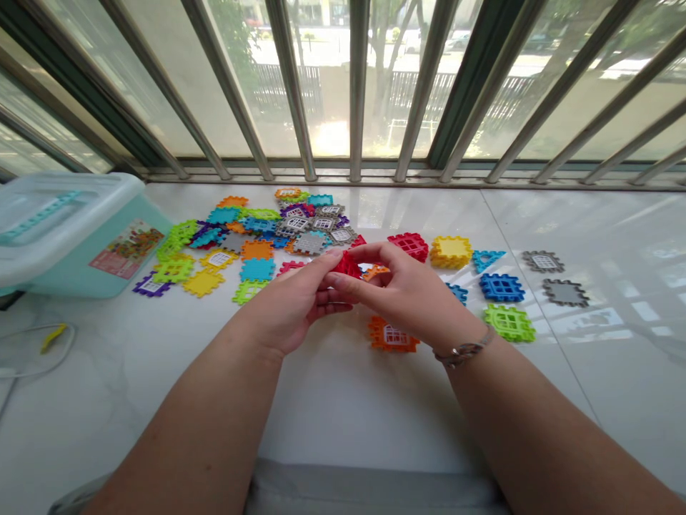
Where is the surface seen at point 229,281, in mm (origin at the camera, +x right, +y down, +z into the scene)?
(-178, 50, 349)

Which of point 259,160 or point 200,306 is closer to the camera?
point 200,306

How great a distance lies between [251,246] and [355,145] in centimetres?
31.4

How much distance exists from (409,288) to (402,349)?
12.0 cm

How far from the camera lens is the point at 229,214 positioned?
0.417 metres

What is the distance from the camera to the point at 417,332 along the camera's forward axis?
0.182 m

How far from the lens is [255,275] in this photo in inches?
13.70

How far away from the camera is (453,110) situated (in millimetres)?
413

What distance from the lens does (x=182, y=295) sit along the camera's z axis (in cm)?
33.8

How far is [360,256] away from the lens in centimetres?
25.4

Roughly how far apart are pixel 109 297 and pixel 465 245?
1.809 ft

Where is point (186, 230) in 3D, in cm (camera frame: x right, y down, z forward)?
(-28.1, -6.3, 40.2)

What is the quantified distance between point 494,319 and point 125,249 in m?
0.545

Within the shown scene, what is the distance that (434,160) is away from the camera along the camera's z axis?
1.670 ft

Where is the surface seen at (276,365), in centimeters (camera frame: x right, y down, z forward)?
(-5.7, 12.3, 18.9)

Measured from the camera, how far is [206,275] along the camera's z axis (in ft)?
1.169

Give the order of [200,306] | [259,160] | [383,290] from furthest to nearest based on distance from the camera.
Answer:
1. [259,160]
2. [200,306]
3. [383,290]

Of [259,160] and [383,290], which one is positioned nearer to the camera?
[383,290]

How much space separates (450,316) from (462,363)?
4.6cm

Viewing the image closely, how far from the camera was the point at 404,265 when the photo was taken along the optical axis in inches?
8.36

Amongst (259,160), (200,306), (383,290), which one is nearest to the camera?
(383,290)

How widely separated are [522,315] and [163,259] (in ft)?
1.811
